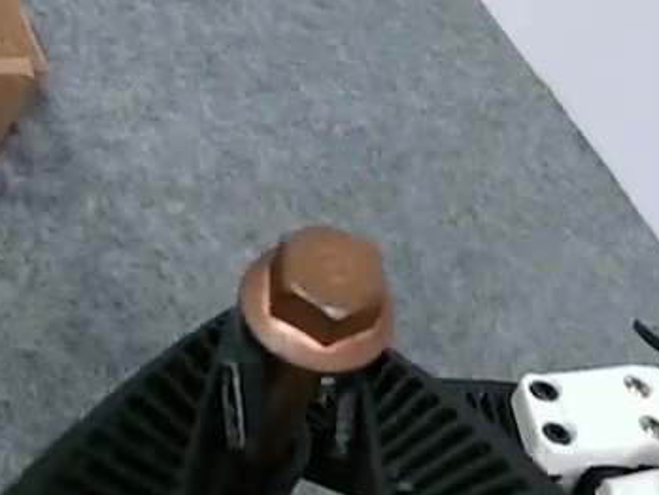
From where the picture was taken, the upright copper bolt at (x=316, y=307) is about 4.5 inches away.
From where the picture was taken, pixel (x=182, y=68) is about 20.2 inches away.
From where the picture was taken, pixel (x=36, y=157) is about 16.3 inches away.
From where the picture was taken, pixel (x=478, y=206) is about 22.7 inches away.
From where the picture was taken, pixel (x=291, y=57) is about 22.8 inches away.
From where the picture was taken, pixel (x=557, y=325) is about 21.2 inches away.
